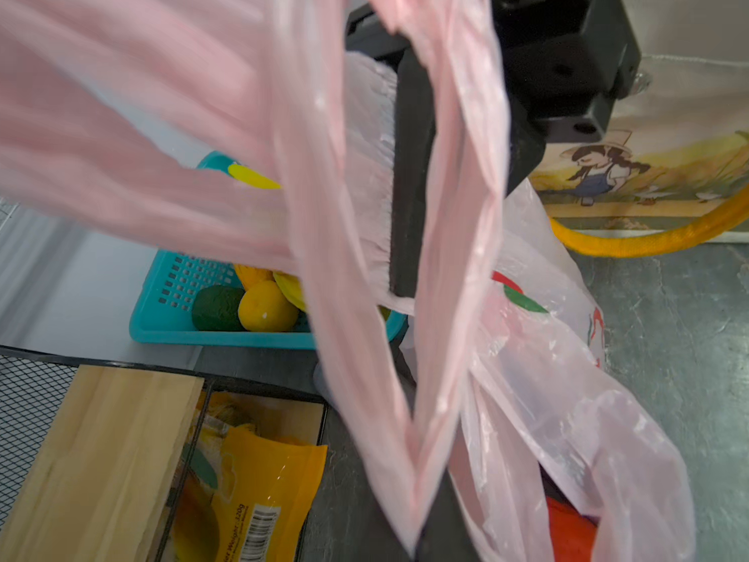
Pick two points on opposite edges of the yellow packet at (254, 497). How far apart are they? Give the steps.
True size ≈ 7.9 cm
Edge pixels: (216, 491), (309, 508)
Apparent size = √((309 − 216)² + (508 − 491)²) = 95 px
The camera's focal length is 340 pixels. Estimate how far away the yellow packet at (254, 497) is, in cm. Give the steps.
Distance = focal length × true size / apparent size = 340 × 7.9 / 95 = 28.3 cm
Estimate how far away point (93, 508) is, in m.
0.23
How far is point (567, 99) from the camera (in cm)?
11.4
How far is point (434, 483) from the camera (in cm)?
6.5
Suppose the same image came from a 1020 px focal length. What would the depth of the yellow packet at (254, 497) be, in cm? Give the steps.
Distance = focal length × true size / apparent size = 1020 × 7.9 / 95 = 84.8 cm
